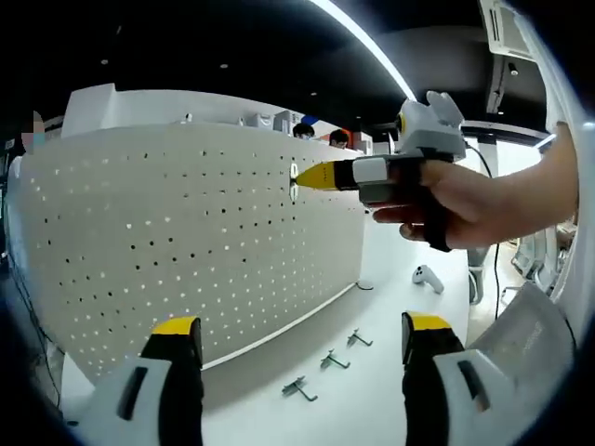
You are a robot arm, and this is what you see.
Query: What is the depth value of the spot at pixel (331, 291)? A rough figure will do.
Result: About 47 cm
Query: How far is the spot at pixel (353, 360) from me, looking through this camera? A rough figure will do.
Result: About 28 cm
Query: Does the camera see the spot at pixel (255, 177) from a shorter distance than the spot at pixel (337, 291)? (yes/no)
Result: Yes
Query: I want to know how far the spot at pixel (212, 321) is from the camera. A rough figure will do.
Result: About 25 cm
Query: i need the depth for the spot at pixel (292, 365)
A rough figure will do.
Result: About 27 cm
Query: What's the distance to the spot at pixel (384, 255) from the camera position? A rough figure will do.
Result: About 78 cm
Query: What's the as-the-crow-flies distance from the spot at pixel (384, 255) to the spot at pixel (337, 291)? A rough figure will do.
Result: About 39 cm
